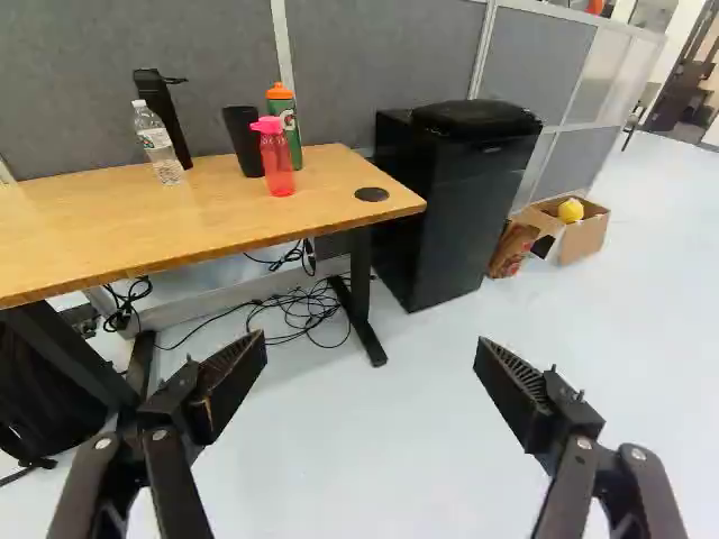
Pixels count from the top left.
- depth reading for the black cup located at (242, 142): 74 cm
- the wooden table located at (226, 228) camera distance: 58 cm
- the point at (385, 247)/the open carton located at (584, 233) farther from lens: the open carton located at (584, 233)
